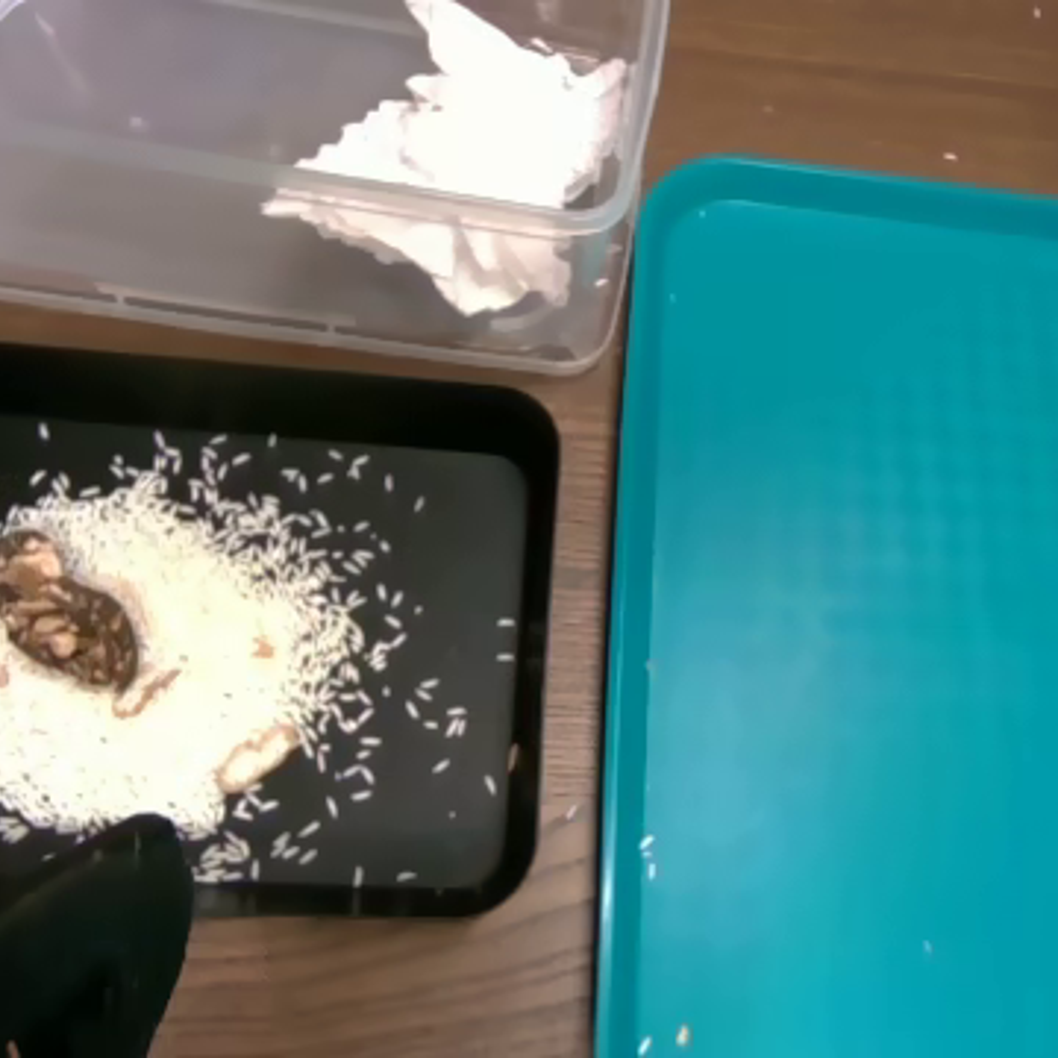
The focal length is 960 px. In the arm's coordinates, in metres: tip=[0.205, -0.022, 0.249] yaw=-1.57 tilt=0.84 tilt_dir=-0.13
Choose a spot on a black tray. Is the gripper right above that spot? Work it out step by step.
Black tray: pixel (477, 853)
Spot straight below the gripper: (530, 896)
Error right in the picture ≈ -0.019 m
Error up in the picture ≈ 0.014 m
Picture right, in the arm's axes = (cos(yaw), sin(yaw)) = (cos(-1.57), sin(-1.57)) = (0.001, -1.000)
Picture up, in the arm's axes = (-sin(yaw), cos(yaw)) = (1.000, 0.001)
Move = error right × picture right + error up × picture up = -0.019 × (0.001, -1.000) + 0.014 × (1.000, 0.001) = (0.014, 0.019) m
Goal = tip + move = (0.205, -0.022) + (0.014, 0.019) = (0.219, -0.003) m
Distance to move = √(0.014² + 0.019²) = 0.024 m
Lined up (within 0.02 m)? 0.024 ≥ 0.02, so no
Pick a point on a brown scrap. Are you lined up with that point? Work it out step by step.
Brown scrap: pixel (69, 624)
Spot straight below the gripper: (530, 896)
Error right in the picture ≈ -0.157 m
Error up in the picture ≈ 0.081 m
Picture right, in the arm's axes = (cos(yaw), sin(yaw)) = (cos(-1.57), sin(-1.57)) = (0.001, -1.000)
Picture up, in the arm's axes = (-sin(yaw), cos(yaw)) = (1.000, 0.001)
Move = error right × picture right + error up × picture up = -0.157 × (0.001, -1.000) + 0.081 × (1.000, 0.001) = (0.081, 0.157) m
Goal = tip + move = (0.205, -0.022) + (0.081, 0.157) = (0.286, 0.135) m
Distance to move = √(0.081² + 0.157²) = 0.177 m
Lined up (within 0.02 m)? 0.177 ≥ 0.02, so no
